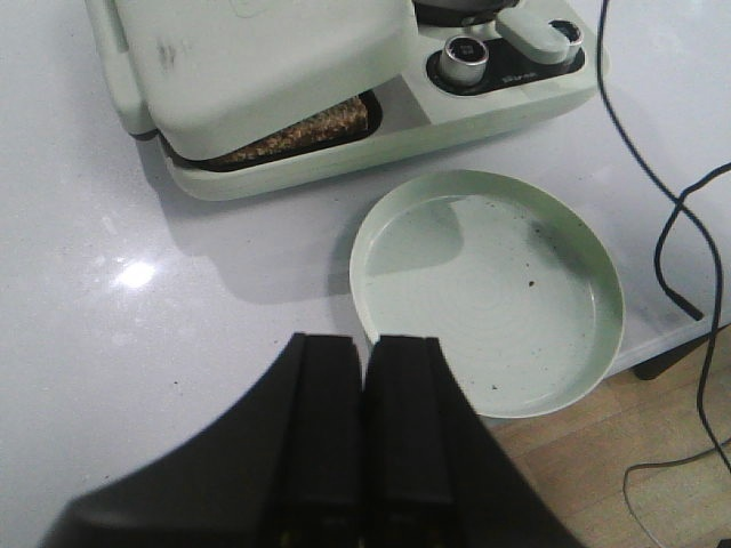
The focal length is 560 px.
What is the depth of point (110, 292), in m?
0.36
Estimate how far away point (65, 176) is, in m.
0.40
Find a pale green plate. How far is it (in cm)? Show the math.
Pixel: (473, 259)
Edge pixels: (373, 209), (609, 367)
Apparent size = sqrt((609 - 373)^2 + (367 - 209)^2) = 284 px
Real size: about 18.2 cm
Distance = focal length * real size / apparent size = 560 * 18.2 / 284 = 35.9 cm
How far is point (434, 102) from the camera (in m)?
0.40
